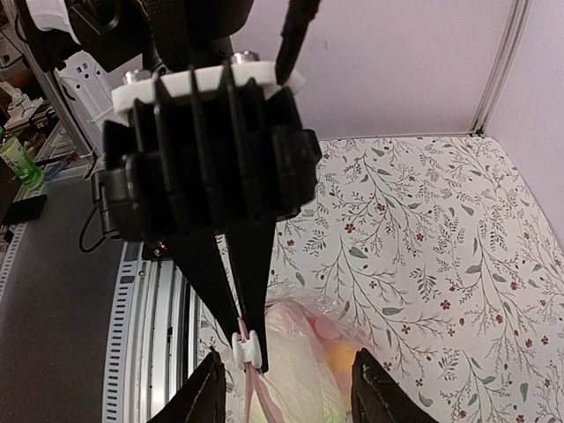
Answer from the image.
Using depth, how far is the surface at x=450, y=133 from the surface at x=438, y=99? -> 130 mm
Does the surface at x=489, y=124 or the surface at x=300, y=258 sit farther from the camera? -> the surface at x=489, y=124
Report the depth value at the surface at x=450, y=133. -> 713 mm
Range to the surface at x=339, y=194? -> 554 mm
